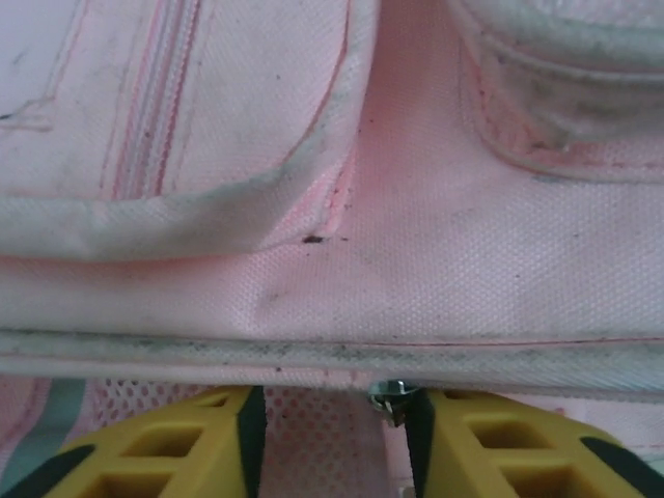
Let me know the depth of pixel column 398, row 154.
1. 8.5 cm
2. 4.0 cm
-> 1
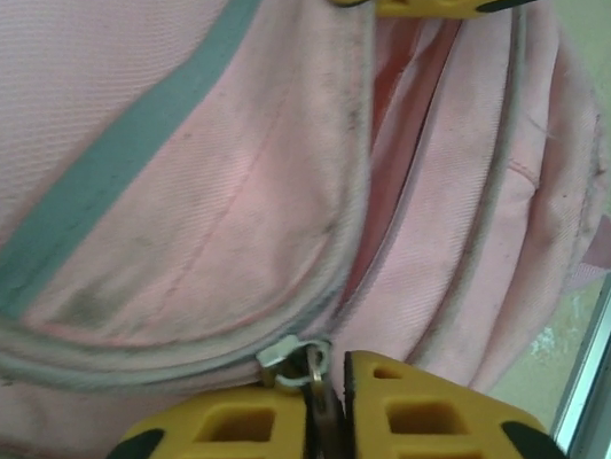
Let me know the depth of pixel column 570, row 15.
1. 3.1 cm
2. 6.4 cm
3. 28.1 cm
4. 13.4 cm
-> 3
